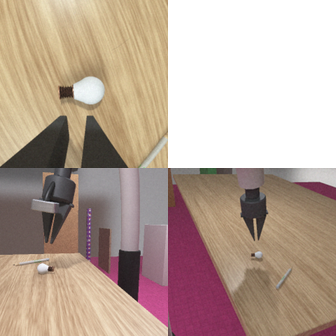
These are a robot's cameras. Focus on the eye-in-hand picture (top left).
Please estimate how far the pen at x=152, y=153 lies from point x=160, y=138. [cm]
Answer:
About 2.4 centimeters, straight-line.
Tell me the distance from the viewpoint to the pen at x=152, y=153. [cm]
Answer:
Around 17.9 centimeters.
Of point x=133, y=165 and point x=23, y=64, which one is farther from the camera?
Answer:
Point x=133, y=165 is further.
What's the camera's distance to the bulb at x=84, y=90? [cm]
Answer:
Estimated at 13.5 centimeters.
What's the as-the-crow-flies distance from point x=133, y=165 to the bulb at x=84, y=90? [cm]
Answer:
~13.8 centimeters
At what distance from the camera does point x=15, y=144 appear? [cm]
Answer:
Roughly 16.4 centimeters.
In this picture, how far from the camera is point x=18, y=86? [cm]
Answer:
I'd estimate 15.2 centimeters.
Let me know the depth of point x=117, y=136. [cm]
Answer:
I'd estimate 17.5 centimeters.
